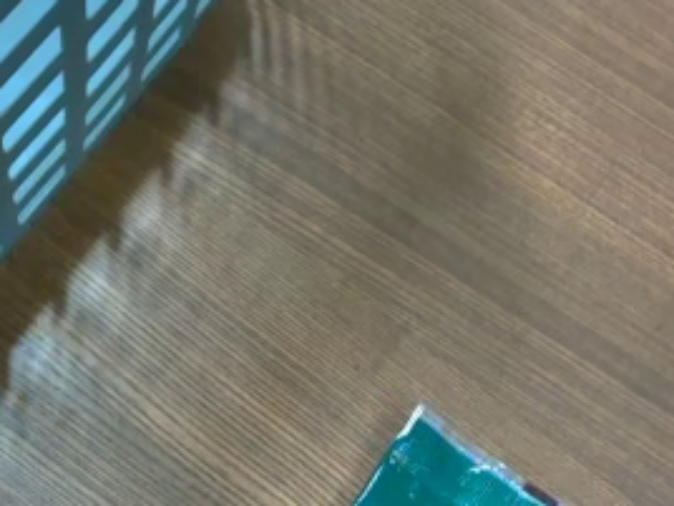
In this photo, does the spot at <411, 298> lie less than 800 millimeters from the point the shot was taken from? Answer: yes
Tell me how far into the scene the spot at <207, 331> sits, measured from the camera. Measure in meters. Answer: 0.332 meters
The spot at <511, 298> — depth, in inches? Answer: 14.3 inches
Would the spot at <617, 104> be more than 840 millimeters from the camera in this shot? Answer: no
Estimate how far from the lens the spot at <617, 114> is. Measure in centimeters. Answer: 40.8 centimeters
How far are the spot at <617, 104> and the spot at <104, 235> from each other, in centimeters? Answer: 25.3 centimeters
